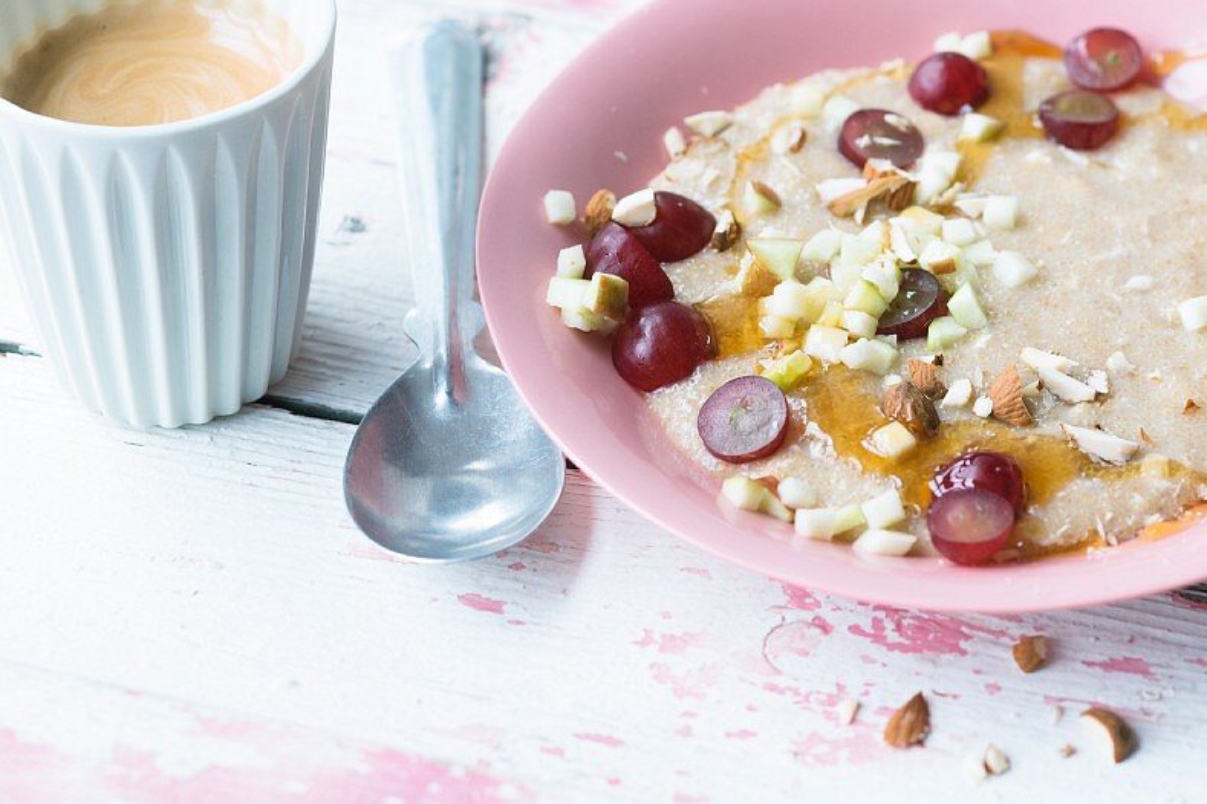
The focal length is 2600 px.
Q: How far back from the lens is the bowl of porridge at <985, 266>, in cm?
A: 56.7 centimeters from the camera.
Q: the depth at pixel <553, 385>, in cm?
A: The camera is 52.6 centimeters from pixel <553, 385>.
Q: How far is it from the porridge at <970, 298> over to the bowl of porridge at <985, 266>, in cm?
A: Approximately 1.7 centimeters.
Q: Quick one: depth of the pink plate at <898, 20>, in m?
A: The camera is 0.631 meters from the pink plate at <898, 20>.
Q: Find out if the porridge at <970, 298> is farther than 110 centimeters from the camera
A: No
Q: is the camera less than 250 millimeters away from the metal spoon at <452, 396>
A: No
